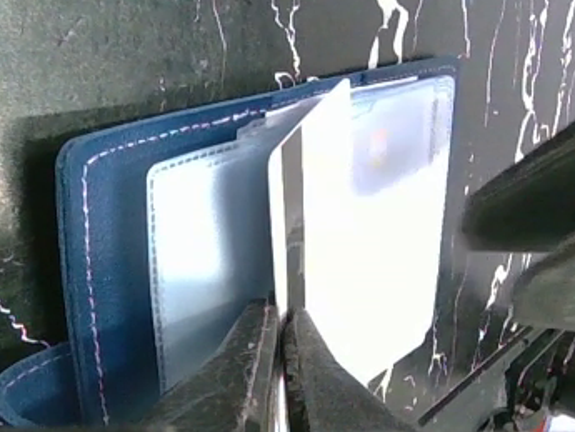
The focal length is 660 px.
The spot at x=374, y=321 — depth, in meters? approx. 0.204 meters
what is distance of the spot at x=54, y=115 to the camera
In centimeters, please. approx. 11.4 centimeters
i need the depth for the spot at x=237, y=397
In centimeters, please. approx. 9.2 centimeters
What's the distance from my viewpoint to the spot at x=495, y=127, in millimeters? approx. 282 millimeters
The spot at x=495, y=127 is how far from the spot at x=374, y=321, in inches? approx. 4.8 inches
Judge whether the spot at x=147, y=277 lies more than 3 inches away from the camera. yes
